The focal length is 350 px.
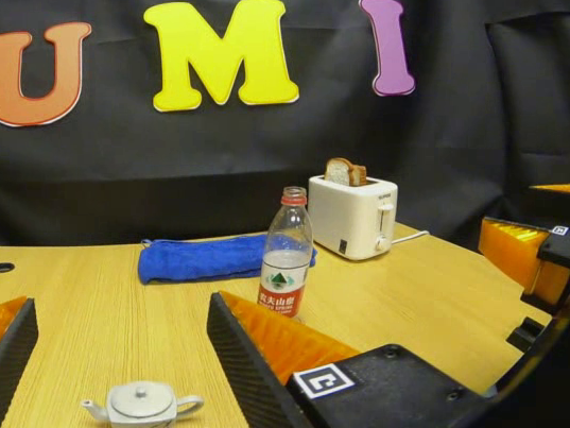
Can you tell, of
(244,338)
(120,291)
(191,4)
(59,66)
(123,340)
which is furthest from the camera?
(191,4)

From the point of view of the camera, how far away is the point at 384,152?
86.8 cm

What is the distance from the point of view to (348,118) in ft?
2.636

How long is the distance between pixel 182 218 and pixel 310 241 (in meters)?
0.435

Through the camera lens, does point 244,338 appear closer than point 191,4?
Yes

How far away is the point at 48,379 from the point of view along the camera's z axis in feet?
0.912

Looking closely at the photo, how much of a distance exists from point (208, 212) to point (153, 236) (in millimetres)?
142

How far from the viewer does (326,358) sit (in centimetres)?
10.3

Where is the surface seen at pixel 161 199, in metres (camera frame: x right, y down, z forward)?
(-0.271, -0.036, 0.713)

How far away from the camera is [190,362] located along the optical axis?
0.372 metres

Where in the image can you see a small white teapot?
(142, 409)

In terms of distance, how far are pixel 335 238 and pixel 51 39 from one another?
83.2cm

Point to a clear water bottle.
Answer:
(287, 254)

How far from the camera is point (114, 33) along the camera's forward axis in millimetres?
608

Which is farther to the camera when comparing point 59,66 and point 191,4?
point 191,4

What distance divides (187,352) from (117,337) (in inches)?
3.96

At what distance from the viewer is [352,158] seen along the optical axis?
84.3 cm

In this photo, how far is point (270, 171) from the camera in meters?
0.773

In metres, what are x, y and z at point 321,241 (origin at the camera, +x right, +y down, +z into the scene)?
(0.083, 0.068, 0.751)

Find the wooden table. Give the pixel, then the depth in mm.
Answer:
[107, 326], 412 mm
